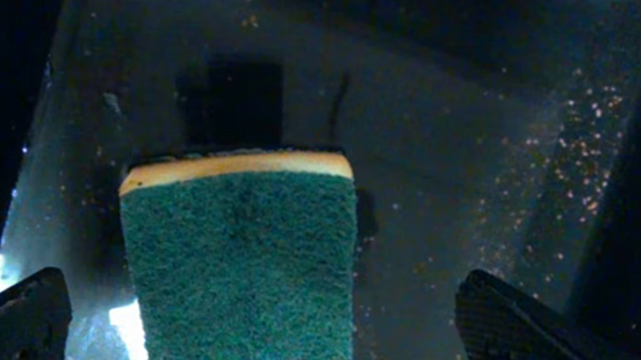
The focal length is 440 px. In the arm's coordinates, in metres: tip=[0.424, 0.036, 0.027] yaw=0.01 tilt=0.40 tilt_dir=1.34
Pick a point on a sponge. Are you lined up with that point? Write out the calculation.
Sponge: at (239, 260)
Spot straight below the gripper: (258, 292)
Offset right in the image ≈ -0.004 m
Offset up in the image ≈ 0.007 m
Image right, in the arm's axes = (cos(yaw), sin(yaw)) = (cos(0.01), sin(0.01)) = (1.000, 0.010)
Image up, in the arm's axes = (-sin(yaw), cos(yaw)) = (-0.010, 1.000)
Move = offset right × image right + offset up × image up = -0.004 × (1.000, 0.010) + 0.007 × (-0.010, 1.000) = (-0.004, 0.007) m
Goal = tip + move = (0.424, 0.036) + (-0.004, 0.007) = (0.420, 0.043) m
Length of the move = √((-0.004)² + 0.007²) = 0.008 m
Lined up (within 0.02 m)? 0.008 < 0.02, so yes
